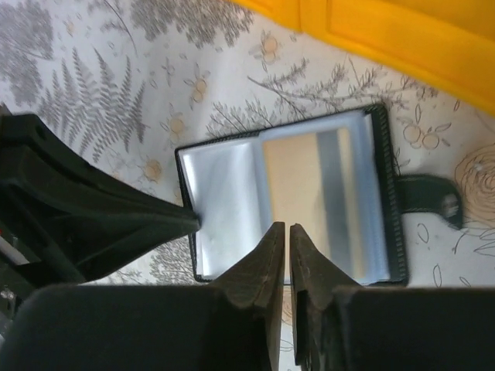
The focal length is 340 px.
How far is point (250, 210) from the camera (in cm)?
23.2
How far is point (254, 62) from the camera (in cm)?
22.2
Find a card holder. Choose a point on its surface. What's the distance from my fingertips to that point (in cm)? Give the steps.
Where the fingertips would meet: at (286, 230), depth ≈ 14.9 cm
Card holder: at (306, 173), depth ≈ 21.1 cm
Ahead = object depth - fingertip depth = 21.1 - 14.9 = 6.2 cm
Right of the fingertips ≈ 1.2 cm
Down from the fingertips ≈ -2.8 cm
Straight-line distance = √(ahead² + right² + down²) = √(6.2² + 1.2² + (-2.8)²) = 6.9 cm
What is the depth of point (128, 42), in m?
0.272
